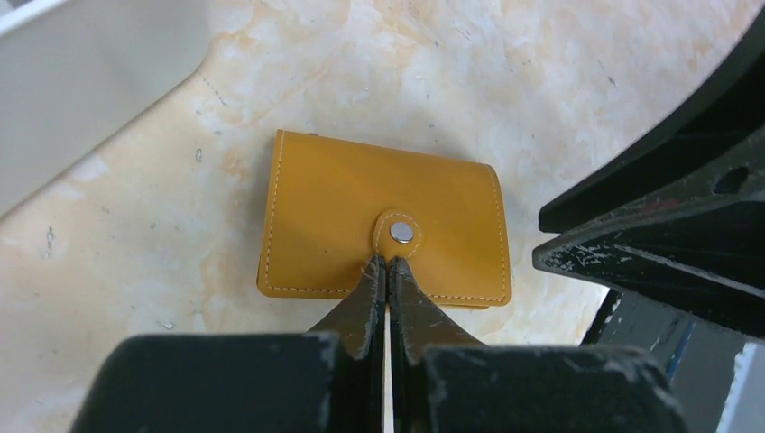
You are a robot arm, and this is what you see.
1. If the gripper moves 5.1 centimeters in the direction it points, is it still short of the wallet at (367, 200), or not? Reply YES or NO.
NO
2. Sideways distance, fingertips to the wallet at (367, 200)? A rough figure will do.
left: 1 centimeter
